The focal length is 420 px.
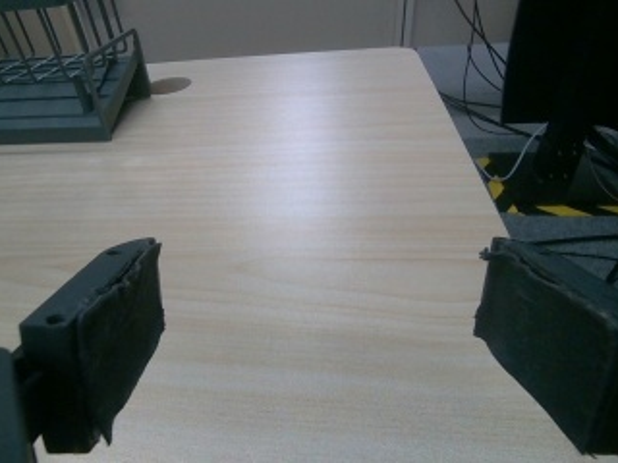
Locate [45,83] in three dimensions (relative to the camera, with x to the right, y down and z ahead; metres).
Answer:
(-0.225, -0.126, 0.342)

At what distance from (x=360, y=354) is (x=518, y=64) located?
136.9cm

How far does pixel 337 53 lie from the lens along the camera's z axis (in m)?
0.47

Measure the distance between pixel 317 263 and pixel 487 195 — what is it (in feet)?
0.35

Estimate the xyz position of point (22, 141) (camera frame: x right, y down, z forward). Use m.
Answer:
(-0.232, -0.073, 0.322)

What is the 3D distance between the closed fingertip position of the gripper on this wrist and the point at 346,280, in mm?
79

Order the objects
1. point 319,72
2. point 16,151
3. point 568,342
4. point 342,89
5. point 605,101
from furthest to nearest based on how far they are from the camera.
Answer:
point 605,101 → point 319,72 → point 342,89 → point 16,151 → point 568,342

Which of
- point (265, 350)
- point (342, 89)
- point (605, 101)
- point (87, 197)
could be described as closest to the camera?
point (265, 350)

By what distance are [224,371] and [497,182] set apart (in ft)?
4.53

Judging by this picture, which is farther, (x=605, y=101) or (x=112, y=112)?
(x=605, y=101)

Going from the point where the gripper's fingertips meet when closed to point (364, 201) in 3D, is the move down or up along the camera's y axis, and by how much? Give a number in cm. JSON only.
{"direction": "up", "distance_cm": 2.3}

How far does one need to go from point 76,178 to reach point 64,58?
0.519 ft

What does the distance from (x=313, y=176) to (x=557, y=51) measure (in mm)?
1266

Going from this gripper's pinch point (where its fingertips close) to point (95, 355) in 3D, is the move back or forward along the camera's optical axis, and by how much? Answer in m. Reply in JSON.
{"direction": "back", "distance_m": 0.047}

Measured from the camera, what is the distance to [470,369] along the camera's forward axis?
5.97 inches

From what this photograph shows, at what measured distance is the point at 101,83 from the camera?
1.083ft

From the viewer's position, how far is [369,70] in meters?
0.41

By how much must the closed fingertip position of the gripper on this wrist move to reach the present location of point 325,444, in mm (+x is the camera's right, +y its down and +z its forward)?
(4, 61, 19)

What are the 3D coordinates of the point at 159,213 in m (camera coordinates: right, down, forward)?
(-0.086, -0.011, 0.237)

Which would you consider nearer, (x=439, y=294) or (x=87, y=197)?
(x=439, y=294)

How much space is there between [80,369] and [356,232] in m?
0.17

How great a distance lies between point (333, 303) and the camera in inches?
7.01

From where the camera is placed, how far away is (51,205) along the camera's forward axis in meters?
0.25

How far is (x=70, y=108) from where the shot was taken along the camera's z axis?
1.058 feet

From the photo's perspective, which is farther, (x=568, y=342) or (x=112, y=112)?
(x=112, y=112)

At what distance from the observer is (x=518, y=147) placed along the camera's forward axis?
1.48 meters

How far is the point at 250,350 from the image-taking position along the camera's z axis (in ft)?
0.53
